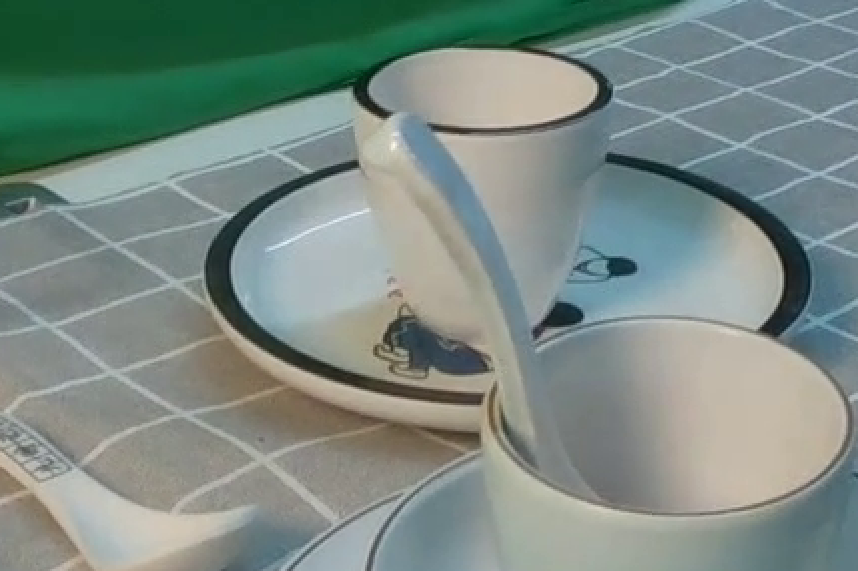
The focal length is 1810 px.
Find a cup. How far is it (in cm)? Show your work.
Pixel: (660, 569)
Edge pixels: (496, 537), (836, 537)
Size in pixels = 836 − 496 = 340 px
Physical size ≈ 6.6 cm
Distance = focal length × physical size / size in pixels = 1810 × 6.6 / 340 = 35.1 cm
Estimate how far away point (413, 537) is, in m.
0.398
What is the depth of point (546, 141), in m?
0.512
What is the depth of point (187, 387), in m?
0.548
